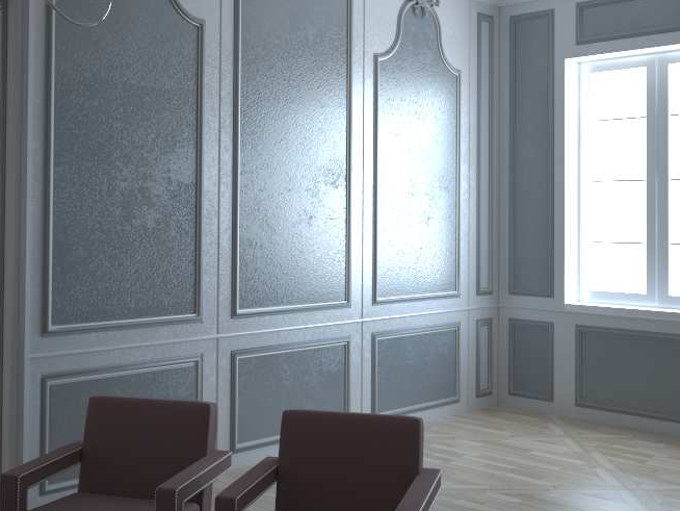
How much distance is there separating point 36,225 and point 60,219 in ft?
0.36

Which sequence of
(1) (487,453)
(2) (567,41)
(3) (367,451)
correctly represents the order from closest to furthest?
1. (3) (367,451)
2. (1) (487,453)
3. (2) (567,41)

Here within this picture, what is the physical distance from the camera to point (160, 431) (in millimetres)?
3080

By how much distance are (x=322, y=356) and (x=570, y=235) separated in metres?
1.90

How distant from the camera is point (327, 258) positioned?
5015 millimetres

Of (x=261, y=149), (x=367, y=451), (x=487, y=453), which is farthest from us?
(x=487, y=453)

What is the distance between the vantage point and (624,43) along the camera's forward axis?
18.0ft

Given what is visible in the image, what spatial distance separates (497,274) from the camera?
617 centimetres

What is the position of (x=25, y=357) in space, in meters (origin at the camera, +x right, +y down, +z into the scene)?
(-1.28, 0.41, 3.78)

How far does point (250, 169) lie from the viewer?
4603 millimetres

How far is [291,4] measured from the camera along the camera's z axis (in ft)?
15.6

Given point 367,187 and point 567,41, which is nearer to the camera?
point 367,187

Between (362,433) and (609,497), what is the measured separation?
1796 millimetres

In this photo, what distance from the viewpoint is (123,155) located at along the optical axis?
408 centimetres

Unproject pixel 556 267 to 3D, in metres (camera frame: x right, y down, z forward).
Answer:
(1.38, 0.08, 5.87)

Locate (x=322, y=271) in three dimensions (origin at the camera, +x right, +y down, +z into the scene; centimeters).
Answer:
(-9, 8, 499)

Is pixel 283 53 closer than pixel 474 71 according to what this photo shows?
Yes

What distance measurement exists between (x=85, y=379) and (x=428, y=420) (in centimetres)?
240

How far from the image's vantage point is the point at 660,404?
5421mm

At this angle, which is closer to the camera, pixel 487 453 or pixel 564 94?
pixel 487 453

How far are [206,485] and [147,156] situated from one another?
70.3 inches

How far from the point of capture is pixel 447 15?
5.71 meters

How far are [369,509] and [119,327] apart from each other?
1.70m
